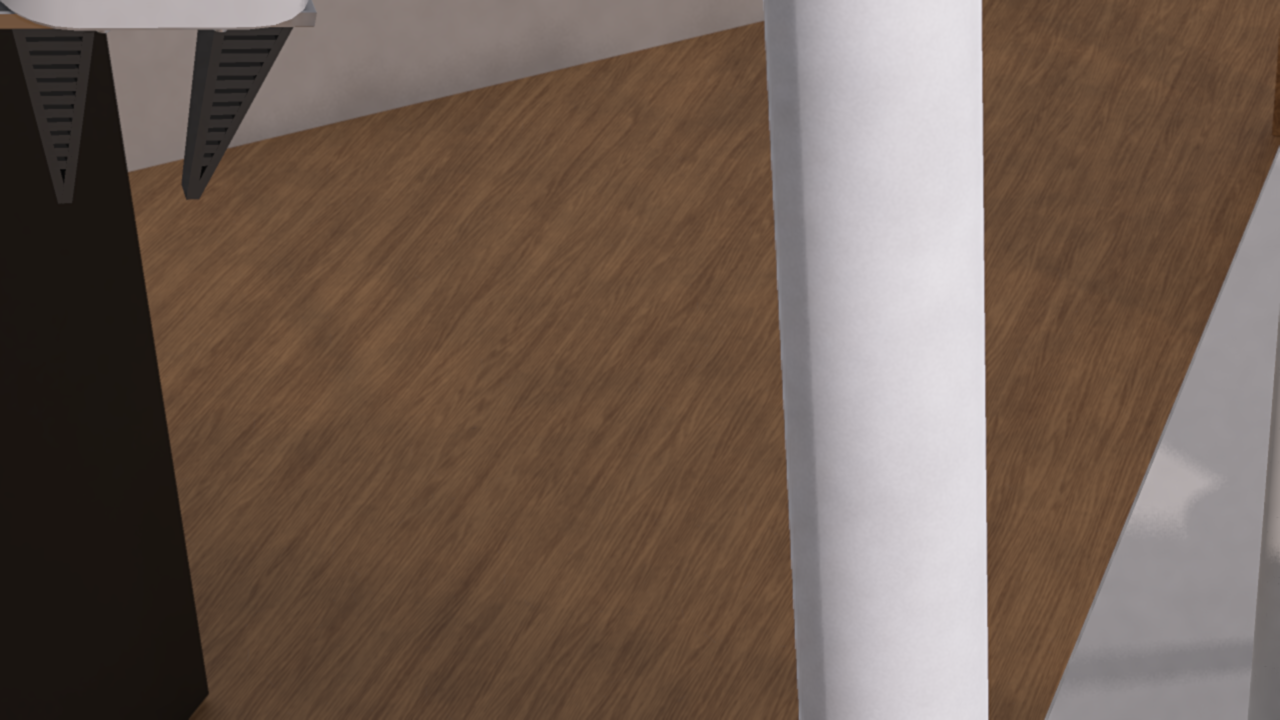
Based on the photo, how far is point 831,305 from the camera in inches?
25.74

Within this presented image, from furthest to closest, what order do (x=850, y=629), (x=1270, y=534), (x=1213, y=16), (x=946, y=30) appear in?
(x=1213, y=16) > (x=1270, y=534) > (x=850, y=629) > (x=946, y=30)

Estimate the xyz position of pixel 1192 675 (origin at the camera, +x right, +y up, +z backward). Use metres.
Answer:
(0.242, -0.138, -1.267)

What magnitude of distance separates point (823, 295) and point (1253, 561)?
28.90 inches

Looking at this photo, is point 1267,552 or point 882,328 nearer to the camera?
point 882,328

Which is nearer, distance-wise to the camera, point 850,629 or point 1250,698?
point 850,629

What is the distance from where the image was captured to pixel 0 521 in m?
2.36

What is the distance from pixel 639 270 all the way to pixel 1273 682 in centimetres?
230.2

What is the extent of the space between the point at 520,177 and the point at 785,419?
2.98 m

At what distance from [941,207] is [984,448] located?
0.252 feet

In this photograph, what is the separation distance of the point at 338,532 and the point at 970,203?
2384mm

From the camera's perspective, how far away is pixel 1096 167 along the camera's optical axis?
3.61 metres

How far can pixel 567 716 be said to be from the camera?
2.71 meters

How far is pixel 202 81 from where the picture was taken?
0.86 m

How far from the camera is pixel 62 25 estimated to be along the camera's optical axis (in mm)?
814

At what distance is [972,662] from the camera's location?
0.71m

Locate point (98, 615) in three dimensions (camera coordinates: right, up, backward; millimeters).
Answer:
(-476, -224, -2535)

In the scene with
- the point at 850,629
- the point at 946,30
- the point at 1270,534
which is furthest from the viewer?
the point at 1270,534

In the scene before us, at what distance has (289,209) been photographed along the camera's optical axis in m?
3.61

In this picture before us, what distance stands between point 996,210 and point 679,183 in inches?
15.76

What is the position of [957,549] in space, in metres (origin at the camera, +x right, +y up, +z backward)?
(0.076, -0.045, -0.690)

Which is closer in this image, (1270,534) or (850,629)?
(850,629)

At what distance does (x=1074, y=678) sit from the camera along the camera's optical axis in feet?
4.16
